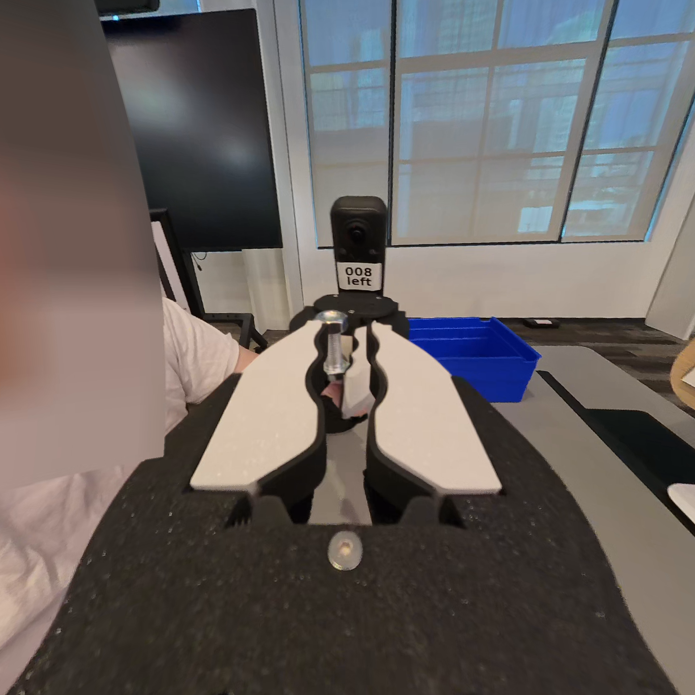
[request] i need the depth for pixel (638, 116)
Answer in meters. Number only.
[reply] 2.28
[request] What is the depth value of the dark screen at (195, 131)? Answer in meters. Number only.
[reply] 1.40
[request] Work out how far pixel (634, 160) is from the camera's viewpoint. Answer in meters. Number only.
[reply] 2.39
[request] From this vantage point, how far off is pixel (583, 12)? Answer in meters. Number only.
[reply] 2.07
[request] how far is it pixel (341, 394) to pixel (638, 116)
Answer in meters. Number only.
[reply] 3.60
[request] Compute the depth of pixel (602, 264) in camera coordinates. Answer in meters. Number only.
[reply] 2.68
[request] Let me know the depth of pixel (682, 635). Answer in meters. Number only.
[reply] 0.25
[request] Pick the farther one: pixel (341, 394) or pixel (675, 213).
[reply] pixel (675, 213)
